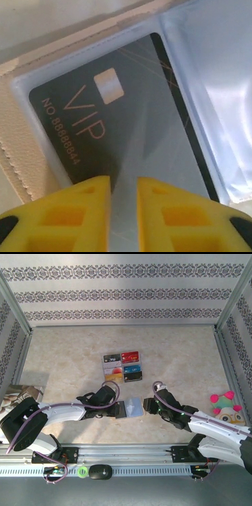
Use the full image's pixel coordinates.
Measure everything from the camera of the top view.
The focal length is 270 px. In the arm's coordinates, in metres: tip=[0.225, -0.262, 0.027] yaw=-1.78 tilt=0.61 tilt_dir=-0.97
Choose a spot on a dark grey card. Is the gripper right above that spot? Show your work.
Dark grey card: pixel (133, 132)
Going straight down, the gripper lands at: (115, 183)
Offset right in the image ≈ 0.007 m
Offset up in the image ≈ 0.019 m
Image right, in the arm's axes = (cos(yaw), sin(yaw)) = (cos(-1.78), sin(-1.78)) = (-0.208, -0.978)
Image up, in the arm's axes = (-sin(yaw), cos(yaw)) = (0.978, -0.208)
Move = offset right × image right + offset up × image up = 0.007 × (-0.208, -0.978) + 0.019 × (0.978, -0.208) = (0.017, -0.011) m
Target = tip + move = (0.225, -0.262) + (0.017, -0.011) = (0.242, -0.273) m
Length of the move = √(0.017² + (-0.011)²) = 0.02025 m
Lined up (within 0.02 m)? 0.02025 ≥ 0.02, so no
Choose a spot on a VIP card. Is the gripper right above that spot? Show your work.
VIP card: pixel (87, 124)
Going straight down, the gripper lands at: (115, 183)
Offset right in the image ≈ -0.011 m
Offset up in the image ≈ 0.023 m
Image right, in the arm's axes = (cos(yaw), sin(yaw)) = (cos(-1.78), sin(-1.78)) = (-0.208, -0.978)
Image up, in the arm's axes = (-sin(yaw), cos(yaw)) = (0.978, -0.208)
Move = offset right × image right + offset up × image up = -0.011 × (-0.208, -0.978) + 0.023 × (0.978, -0.208) = (0.025, 0.006) m
Target = tip + move = (0.225, -0.262) + (0.025, 0.006) = (0.250, -0.256) m
Length of the move = √(0.025² + 0.006²) = 0.026 m
Lined up (within 0.02 m)? 0.026 ≥ 0.02, so no
